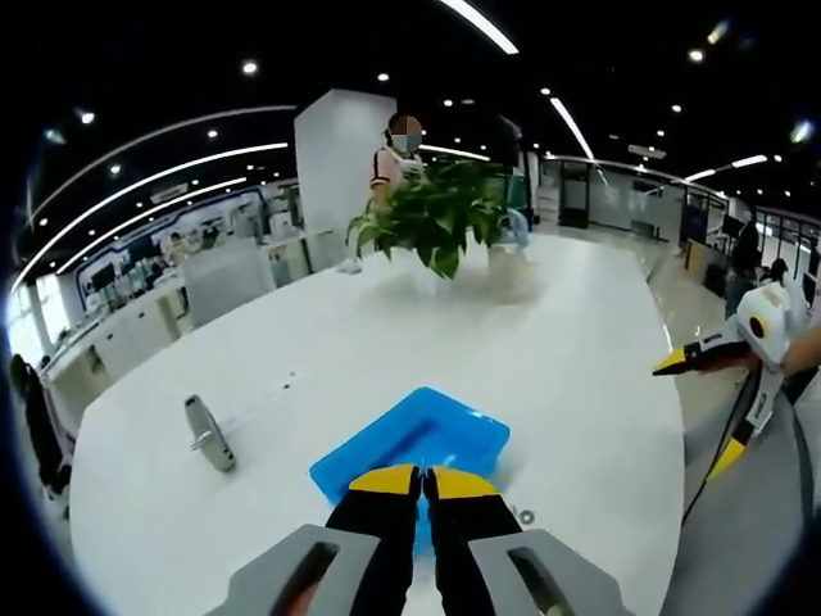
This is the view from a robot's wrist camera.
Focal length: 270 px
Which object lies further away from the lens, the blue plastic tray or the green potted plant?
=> the green potted plant
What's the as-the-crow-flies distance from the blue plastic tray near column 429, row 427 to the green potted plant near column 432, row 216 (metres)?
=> 0.412 m
